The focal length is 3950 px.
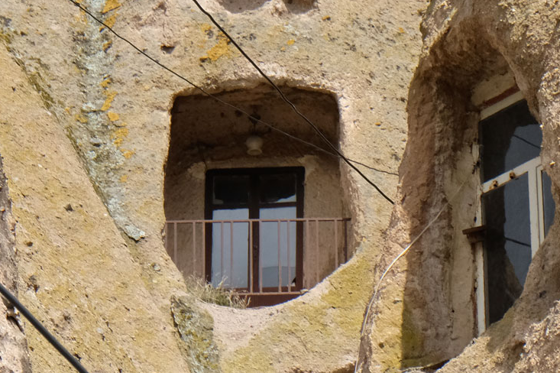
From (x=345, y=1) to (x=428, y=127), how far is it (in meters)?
9.29

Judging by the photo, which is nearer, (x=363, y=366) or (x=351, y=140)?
(x=363, y=366)

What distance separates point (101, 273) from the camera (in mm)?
24936

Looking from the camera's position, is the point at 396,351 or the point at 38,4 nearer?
the point at 396,351

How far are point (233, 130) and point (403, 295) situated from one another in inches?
419

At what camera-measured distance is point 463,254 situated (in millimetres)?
21026

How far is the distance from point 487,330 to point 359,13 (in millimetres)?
12121

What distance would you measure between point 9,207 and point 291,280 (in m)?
9.44

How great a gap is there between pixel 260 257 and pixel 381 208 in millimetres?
1841

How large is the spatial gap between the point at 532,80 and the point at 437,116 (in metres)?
2.65

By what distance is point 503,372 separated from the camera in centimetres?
1809

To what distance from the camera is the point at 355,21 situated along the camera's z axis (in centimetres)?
3069

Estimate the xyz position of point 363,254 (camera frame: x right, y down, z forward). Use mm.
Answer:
(599, 492, 28401)

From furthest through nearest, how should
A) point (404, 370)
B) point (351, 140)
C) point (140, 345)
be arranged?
point (351, 140) → point (140, 345) → point (404, 370)

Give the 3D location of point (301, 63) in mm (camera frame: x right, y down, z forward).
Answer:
(163, -934, 30073)

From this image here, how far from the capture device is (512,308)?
18677 mm

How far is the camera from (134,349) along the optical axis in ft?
80.1

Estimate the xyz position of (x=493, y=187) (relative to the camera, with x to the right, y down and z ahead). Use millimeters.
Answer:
(1131, 6, 20928)

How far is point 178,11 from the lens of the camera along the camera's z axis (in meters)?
30.9

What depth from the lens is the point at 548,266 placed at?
1839 cm

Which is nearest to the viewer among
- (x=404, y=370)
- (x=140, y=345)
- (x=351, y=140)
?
(x=404, y=370)

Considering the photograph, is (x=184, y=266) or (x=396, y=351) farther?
(x=184, y=266)

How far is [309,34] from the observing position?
30494mm
